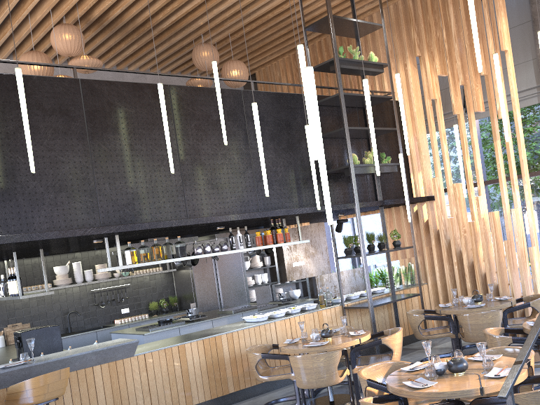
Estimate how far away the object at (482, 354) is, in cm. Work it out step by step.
Opposite edges: (480, 341), (488, 372)
Real size ≈ 23.8 cm
Size in the image = √((488 − 480)² + (372 − 341)²) = 32 px
Focal length ≈ 620 px
Depth = focal length × real size ÷ size in the image = 620 × 23.8 ÷ 32 = 461.1 cm
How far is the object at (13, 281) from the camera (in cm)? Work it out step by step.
Opposite edges: (11, 267), (14, 295)
Real size ≈ 37.0 cm
Size in the image = √((14 − 11)² + (295 − 267)²) = 28 px
Depth = focal length × real size ÷ size in the image = 620 × 37.0 ÷ 28 = 819.3 cm
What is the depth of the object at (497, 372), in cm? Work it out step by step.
Opposite edges: (484, 375), (507, 375)
Real size ≈ 17.1 cm
Size in the image = 507 − 484 = 23 px
Depth = focal length × real size ÷ size in the image = 620 × 17.1 ÷ 23 = 461.0 cm
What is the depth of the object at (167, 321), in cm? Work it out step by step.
Opposite edges: (157, 322), (180, 319)
Real size ≈ 36.1 cm
Size in the image = √((180 − 157)² + (322 − 319)²) = 23 px
Depth = focal length × real size ÷ size in the image = 620 × 36.1 ÷ 23 = 973.1 cm
